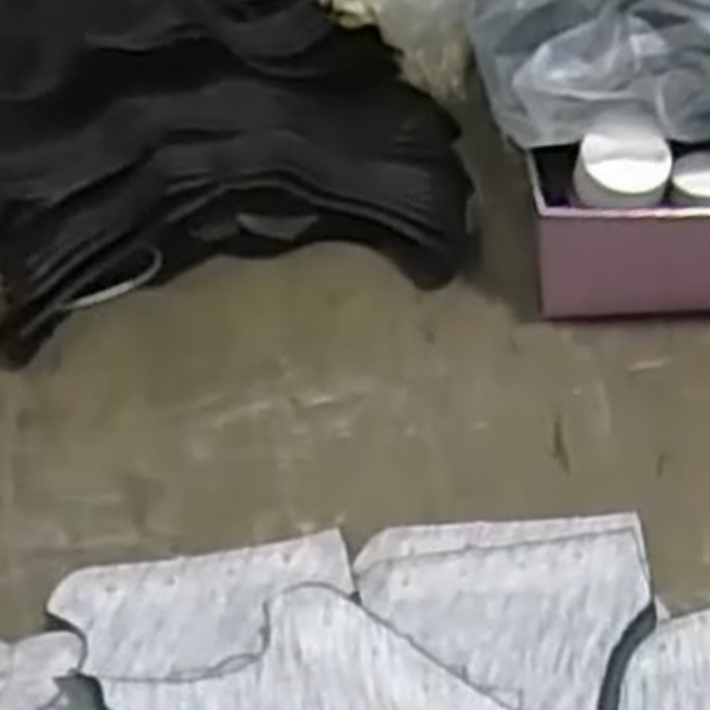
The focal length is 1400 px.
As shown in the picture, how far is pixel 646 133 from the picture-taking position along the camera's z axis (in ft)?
1.809

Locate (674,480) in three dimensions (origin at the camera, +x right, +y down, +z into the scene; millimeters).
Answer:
(123, 48, 529)

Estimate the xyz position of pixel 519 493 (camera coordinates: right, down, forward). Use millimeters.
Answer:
(63, 53, 534)

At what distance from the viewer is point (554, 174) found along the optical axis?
1.862 ft

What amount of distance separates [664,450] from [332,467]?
0.130m

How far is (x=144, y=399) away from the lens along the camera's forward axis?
0.582m

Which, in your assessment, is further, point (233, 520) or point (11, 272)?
point (11, 272)

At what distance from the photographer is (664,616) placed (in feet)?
1.574

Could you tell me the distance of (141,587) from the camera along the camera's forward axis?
51.0 cm

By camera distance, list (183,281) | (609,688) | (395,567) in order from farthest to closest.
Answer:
(183,281) > (395,567) > (609,688)

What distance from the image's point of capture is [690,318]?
592 mm

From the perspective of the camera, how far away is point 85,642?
49.0 centimetres

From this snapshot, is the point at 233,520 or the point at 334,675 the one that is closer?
the point at 334,675

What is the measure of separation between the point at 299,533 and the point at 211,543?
0.033 m

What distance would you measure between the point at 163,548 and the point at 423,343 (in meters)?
0.142

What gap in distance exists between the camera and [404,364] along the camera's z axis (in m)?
0.587

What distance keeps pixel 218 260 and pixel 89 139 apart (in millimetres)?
82

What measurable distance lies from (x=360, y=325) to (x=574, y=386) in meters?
0.097

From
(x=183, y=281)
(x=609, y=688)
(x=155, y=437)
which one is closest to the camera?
(x=609, y=688)

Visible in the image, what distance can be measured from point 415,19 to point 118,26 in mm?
150

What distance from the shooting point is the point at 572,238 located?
0.580m

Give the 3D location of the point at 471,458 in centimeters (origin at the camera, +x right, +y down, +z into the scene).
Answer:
(4.5, 4.0, 54.8)

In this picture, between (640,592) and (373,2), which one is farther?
(373,2)
